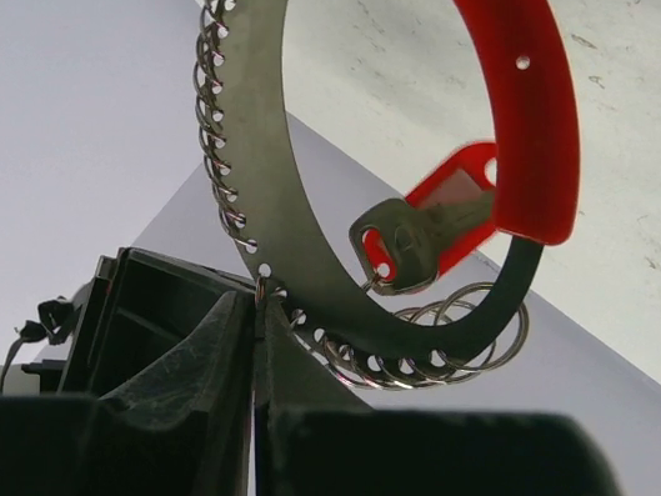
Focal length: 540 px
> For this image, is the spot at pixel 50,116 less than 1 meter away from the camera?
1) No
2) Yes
2
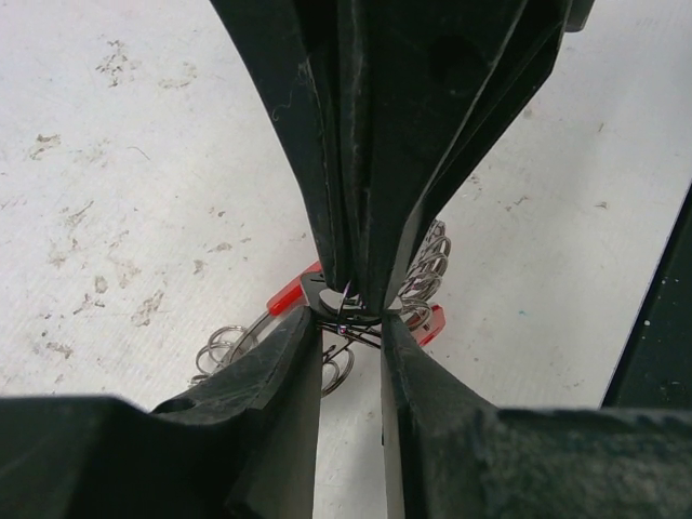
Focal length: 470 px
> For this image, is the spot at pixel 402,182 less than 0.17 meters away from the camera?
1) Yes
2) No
1
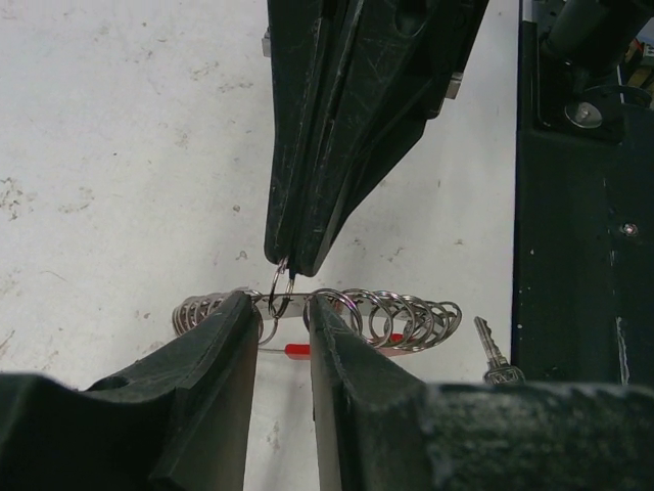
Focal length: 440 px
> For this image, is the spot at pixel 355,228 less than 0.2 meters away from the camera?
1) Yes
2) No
2
